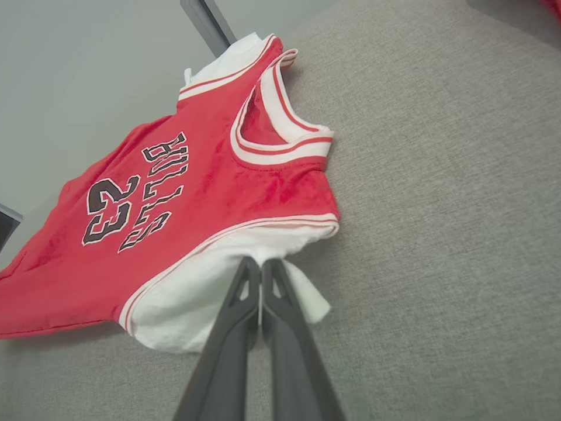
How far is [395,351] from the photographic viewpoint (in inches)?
5.46

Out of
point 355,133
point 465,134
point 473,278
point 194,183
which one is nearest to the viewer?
point 473,278

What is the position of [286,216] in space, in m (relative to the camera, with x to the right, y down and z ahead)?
(0.003, 0.004, 0.193)

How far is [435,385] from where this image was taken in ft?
0.414

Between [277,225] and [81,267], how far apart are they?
0.235m

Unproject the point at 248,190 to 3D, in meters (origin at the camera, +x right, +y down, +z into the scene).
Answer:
(-0.026, -0.015, 0.227)

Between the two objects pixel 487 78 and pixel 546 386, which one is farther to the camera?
pixel 487 78

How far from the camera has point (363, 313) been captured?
0.501 ft

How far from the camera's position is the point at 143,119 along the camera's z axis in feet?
2.654

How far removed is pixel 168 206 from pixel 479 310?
0.795 feet

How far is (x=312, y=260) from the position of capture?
0.589 feet

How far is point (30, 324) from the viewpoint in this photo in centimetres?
22.9

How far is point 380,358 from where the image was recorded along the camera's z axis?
14.0 cm

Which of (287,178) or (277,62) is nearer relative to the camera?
(287,178)

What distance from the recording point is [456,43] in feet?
0.740

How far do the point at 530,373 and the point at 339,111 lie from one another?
197 mm

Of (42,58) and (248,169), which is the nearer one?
(248,169)

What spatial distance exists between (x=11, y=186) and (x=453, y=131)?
1.287 metres

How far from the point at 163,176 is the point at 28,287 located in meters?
0.190

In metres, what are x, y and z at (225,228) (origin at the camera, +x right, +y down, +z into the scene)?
(-0.041, 0.013, 0.207)

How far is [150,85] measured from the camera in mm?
751

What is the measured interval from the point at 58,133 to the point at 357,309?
1004 millimetres

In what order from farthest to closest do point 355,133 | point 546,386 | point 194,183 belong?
point 194,183, point 355,133, point 546,386
